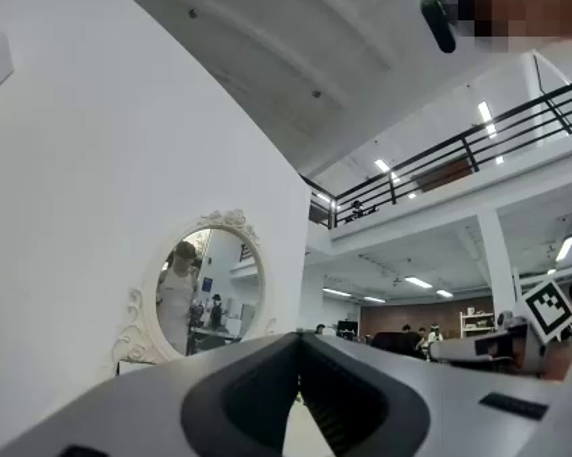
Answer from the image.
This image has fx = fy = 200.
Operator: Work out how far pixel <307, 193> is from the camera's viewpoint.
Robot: Somewhere near 1.387 m.
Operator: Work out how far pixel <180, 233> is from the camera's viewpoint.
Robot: Somewhere near 0.790 m.
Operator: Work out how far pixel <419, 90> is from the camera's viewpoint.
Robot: Somewhere near 3.129 m.
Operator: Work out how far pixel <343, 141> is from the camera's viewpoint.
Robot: Somewhere near 4.638 m.
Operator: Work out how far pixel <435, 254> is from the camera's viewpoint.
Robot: Somewhere near 3.380 m.
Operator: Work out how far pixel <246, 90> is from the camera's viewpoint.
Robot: Somewhere near 4.124 m.
